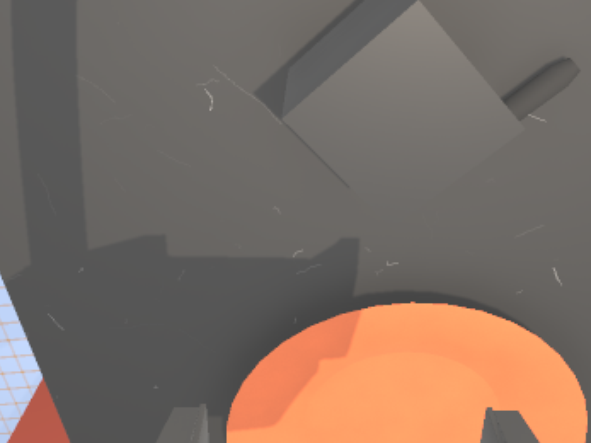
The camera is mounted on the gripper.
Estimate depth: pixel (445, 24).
218mm
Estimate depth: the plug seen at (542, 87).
220mm
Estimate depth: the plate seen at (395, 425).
328mm
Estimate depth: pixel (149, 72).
232mm
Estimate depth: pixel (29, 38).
226mm
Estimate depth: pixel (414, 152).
187mm
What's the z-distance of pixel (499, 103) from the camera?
177mm
